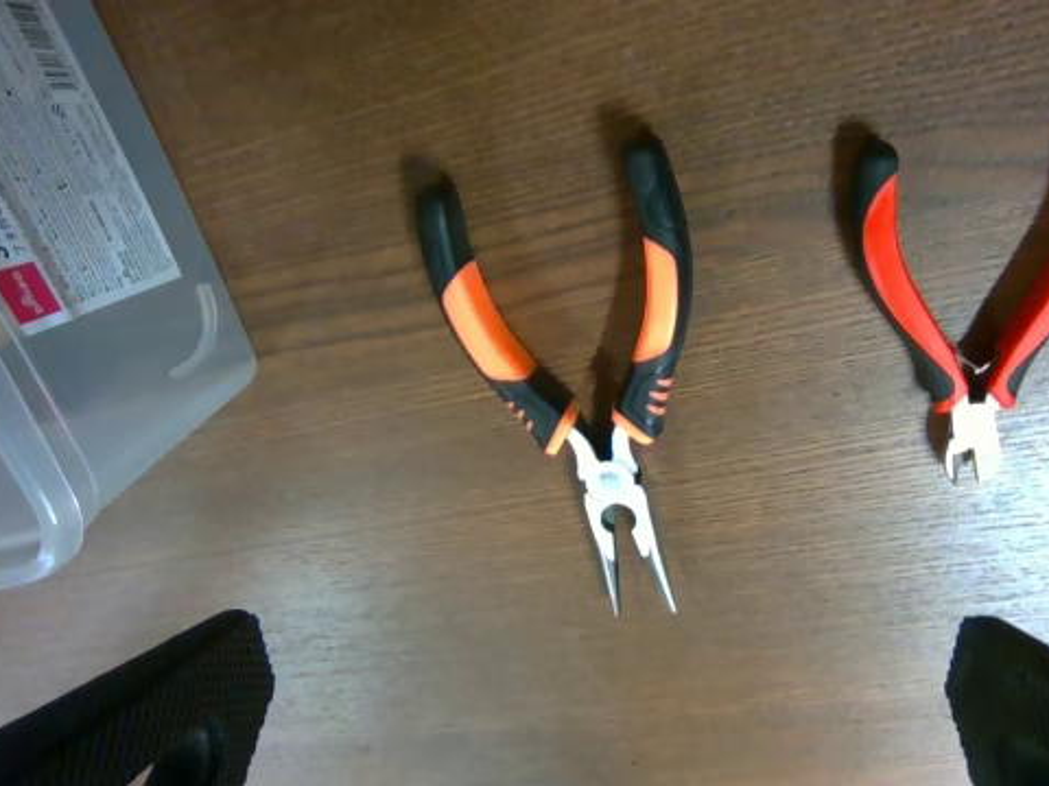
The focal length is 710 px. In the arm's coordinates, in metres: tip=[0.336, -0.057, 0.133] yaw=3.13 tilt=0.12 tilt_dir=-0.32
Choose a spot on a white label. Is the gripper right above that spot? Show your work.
White label: at (5, 94)
Where the gripper would land: (657, 347)
Offset right in the image ≈ -0.156 m
Offset up in the image ≈ 0.069 m
Image right, in the arm's axes = (cos(yaw), sin(yaw)) = (cos(3.13), sin(3.13)) = (-1.000, 0.012)
Image up, in the arm's axes = (-sin(yaw), cos(yaw)) = (-0.012, -1.000)
Move = offset right × image right + offset up × image up = -0.156 × (-1.000, 0.012) + 0.069 × (-0.012, -1.000) = (0.155, -0.071) m
Goal = tip + move = (0.336, -0.057) + (0.155, -0.071) = (0.491, -0.128) m
Length of the move = √(0.155² + (-0.071)²) = 0.170 m
Lined up (within 0.02 m)? 0.170 ≥ 0.02, so no
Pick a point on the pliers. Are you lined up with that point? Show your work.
Pliers: at (534, 394)
Where the gripper would land: (657, 347)
Offset right in the image ≈ -0.039 m
Offset up in the image ≈ -0.018 m
Image right, in the arm's axes = (cos(yaw), sin(yaw)) = (cos(3.13), sin(3.13)) = (-1.000, 0.012)
Image up, in the arm's axes = (-sin(yaw), cos(yaw)) = (-0.012, -1.000)
Move = offset right × image right + offset up × image up = -0.039 × (-1.000, 0.012) + (-0.018) × (-0.012, -1.000) = (0.039, 0.018) m
Goal = tip + move = (0.336, -0.057) + (0.039, 0.018) = (0.375, -0.039) m
Length of the move = √(0.039² + 0.018²) = 0.043 m
Lined up (within 0.02 m)? 0.043 ≥ 0.02, so no
